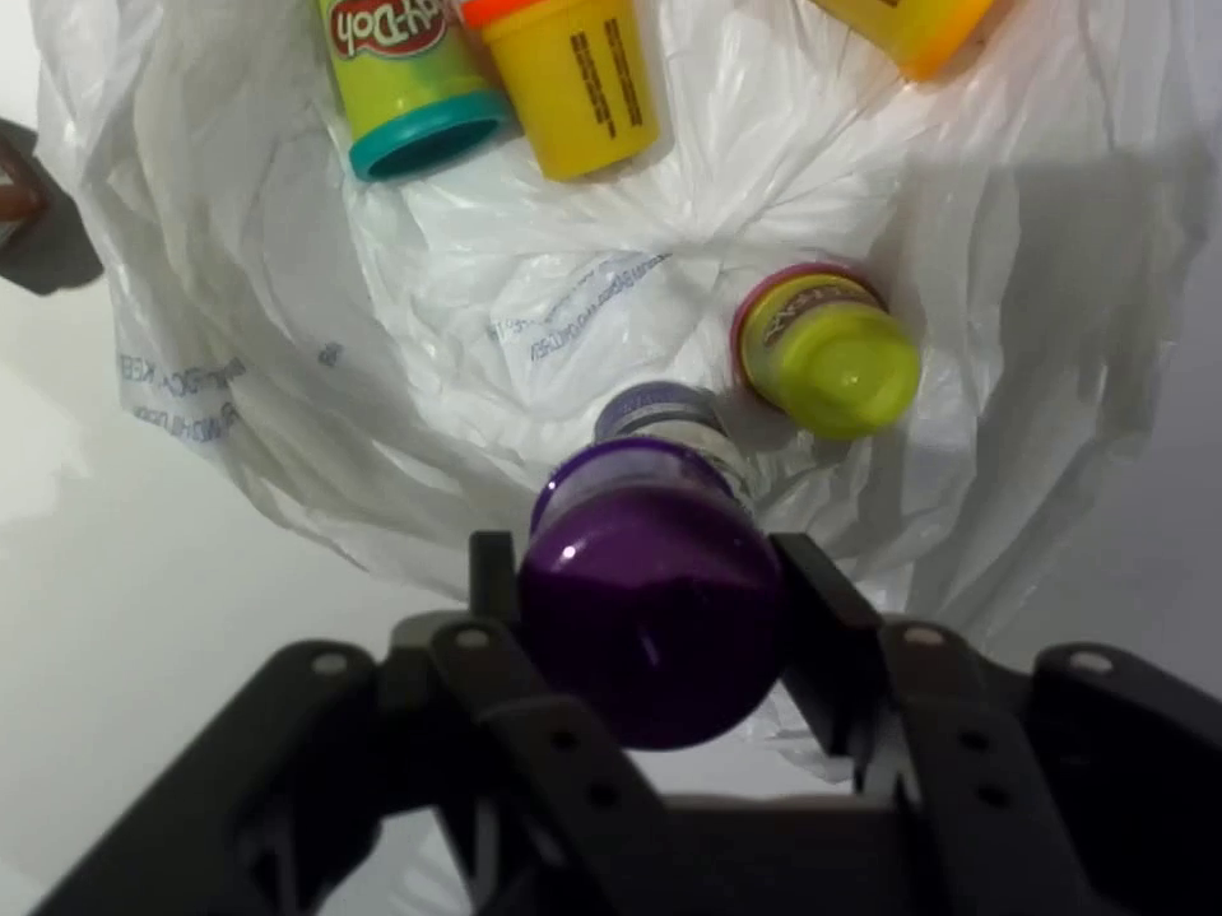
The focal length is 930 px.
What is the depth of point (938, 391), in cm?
28.3
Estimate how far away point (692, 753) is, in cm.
38.0
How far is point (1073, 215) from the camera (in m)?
0.268
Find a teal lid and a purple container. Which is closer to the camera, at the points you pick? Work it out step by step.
Teal lid: pixel (449, 128), depth ≈ 28.4 cm
Purple container: pixel (653, 589), depth ≈ 14.3 cm
Comparison: 14.3 < 28.4
Answer: purple container
